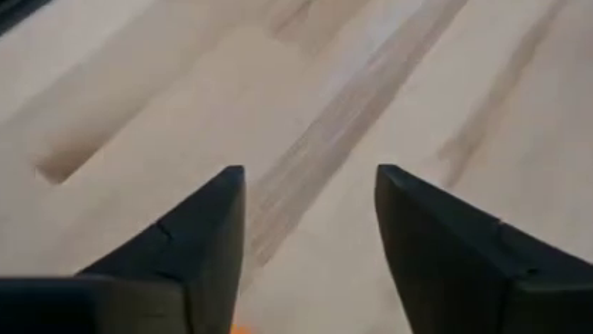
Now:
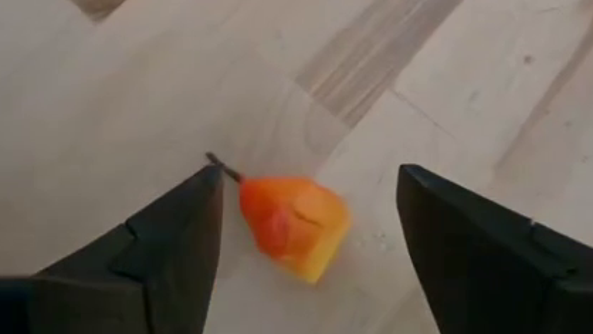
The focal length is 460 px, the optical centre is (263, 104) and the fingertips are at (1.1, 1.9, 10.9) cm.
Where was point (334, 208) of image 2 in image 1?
out of view
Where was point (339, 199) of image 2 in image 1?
[247, 331]
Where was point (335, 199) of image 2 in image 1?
out of view
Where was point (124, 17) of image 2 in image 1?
[79, 180]
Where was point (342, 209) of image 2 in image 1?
out of view
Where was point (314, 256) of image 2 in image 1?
out of view
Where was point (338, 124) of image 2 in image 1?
[253, 262]
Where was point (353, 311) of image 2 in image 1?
out of view
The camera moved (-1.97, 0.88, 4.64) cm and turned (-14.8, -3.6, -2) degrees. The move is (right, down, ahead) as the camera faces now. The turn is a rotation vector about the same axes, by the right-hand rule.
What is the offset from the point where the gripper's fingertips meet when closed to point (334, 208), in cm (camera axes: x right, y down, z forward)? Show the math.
Match in image 1: out of view, so can't triangulate
Estimated depth ≈ 12.9 cm
Right of the camera = (x - centre x) · depth / focal length = (334 - 263) · 12.9 / 460 = 2.0 cm
Down from the camera = (y - centre y) · depth / focal length = (208 - 104) · 12.9 / 460 = 2.9 cm
Offset = (right, down, depth) - fingertips = (2.0, 2.9, 12.9) - (1.1, 1.9, 10.9) = (0.9, 1.0, 2.0) cm
If I closed now, would that point be between the fingertips? maybe
